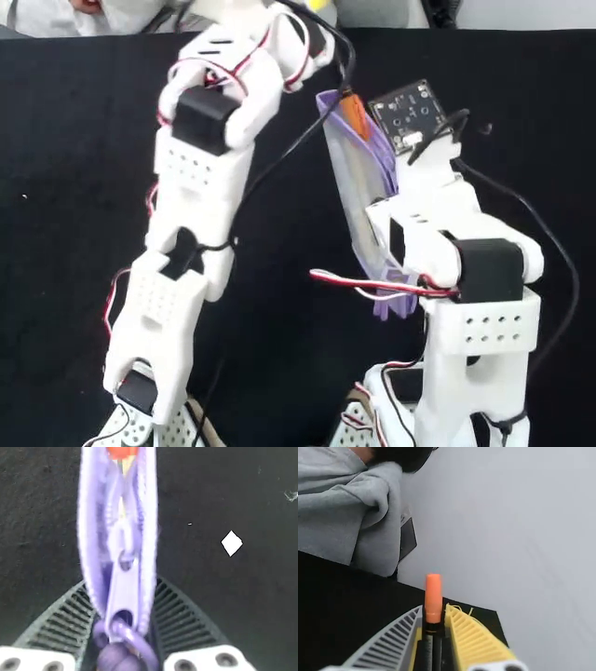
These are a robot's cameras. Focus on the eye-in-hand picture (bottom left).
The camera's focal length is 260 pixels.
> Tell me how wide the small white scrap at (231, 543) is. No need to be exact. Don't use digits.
one inch
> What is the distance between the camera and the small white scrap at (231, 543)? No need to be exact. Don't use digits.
twelve inches
